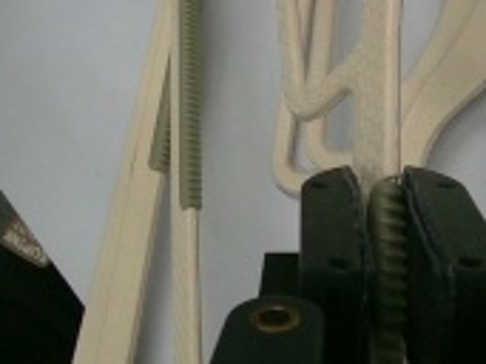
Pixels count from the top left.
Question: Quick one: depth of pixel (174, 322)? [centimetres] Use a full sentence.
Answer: From the lens, pixel (174, 322) is about 18.7 centimetres away.

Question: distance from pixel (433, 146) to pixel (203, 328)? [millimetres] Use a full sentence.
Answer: The actual distance between pixel (433, 146) and pixel (203, 328) is close to 85 millimetres.

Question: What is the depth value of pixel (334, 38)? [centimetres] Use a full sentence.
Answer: The distance from the camera to pixel (334, 38) is 19.9 centimetres.

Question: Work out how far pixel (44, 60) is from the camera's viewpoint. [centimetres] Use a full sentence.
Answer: Measured from the camera, pixel (44, 60) is 25.4 centimetres away.

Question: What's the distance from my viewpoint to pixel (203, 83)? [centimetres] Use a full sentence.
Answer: From the lens, pixel (203, 83) is about 21.6 centimetres away.

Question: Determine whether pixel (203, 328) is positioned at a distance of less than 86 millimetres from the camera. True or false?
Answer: False

